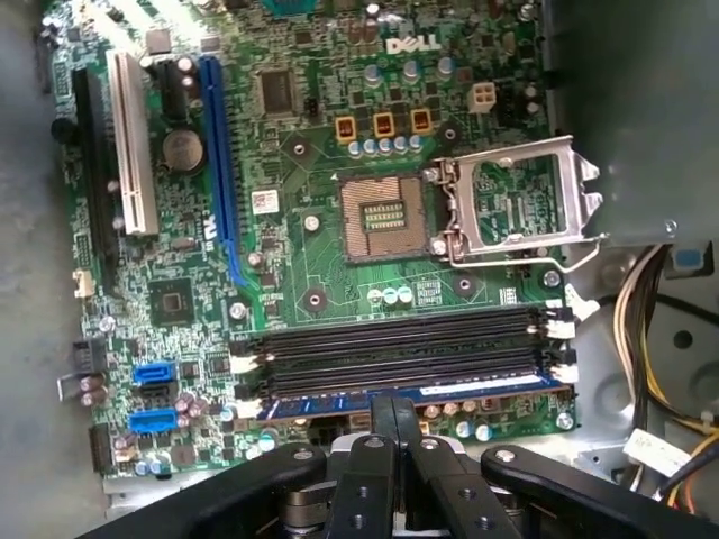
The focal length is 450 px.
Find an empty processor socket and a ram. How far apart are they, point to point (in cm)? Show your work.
Empty processor socket: at (382, 217), depth ≈ 22.0 cm
Ram: at (483, 389), depth ≈ 19.4 cm
Offset across the image ≈ 9.0 cm
Depth offset = 22.0 − 19.4 = 2.6 cm
Straight-line distance = √(offset across the image² + depth offset²) = √(9.0² + 2.6²) = 9.4 cm
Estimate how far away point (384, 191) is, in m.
0.219
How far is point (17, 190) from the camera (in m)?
0.196
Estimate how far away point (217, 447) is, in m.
0.224
